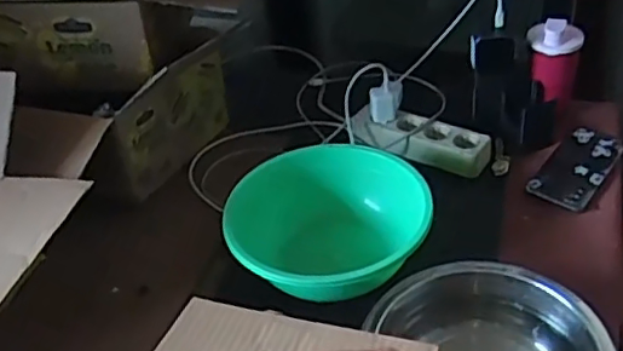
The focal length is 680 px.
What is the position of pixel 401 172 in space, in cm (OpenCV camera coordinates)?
(10.7, -0.4, 81.1)

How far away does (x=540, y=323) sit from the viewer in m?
0.677

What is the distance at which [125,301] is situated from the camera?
800 millimetres

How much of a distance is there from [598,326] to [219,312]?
0.349 meters

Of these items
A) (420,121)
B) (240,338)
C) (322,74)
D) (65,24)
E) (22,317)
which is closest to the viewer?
(240,338)

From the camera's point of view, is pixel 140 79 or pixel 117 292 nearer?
pixel 117 292

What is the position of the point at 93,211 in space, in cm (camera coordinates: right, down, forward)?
(-26.8, 4.4, 86.2)

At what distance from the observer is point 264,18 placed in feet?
3.715

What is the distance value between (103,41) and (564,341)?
65.2cm

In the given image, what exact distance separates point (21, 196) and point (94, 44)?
0.800 ft

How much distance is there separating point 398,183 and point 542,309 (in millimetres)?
226

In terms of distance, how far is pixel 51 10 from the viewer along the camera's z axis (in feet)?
2.830

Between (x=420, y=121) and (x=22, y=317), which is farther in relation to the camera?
(x=420, y=121)

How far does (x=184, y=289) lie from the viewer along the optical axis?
0.798 m

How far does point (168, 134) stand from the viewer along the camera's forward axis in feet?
3.092

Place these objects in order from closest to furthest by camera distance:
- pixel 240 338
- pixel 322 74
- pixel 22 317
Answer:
1. pixel 240 338
2. pixel 22 317
3. pixel 322 74

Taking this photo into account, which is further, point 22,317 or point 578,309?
point 22,317

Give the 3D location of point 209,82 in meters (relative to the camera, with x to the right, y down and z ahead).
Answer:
(-0.146, -0.134, 0.998)

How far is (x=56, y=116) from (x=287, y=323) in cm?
41.2

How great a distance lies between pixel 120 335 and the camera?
76.7 centimetres

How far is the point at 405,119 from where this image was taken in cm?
97.9

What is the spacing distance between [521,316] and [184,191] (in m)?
0.473

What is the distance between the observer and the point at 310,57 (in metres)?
1.205
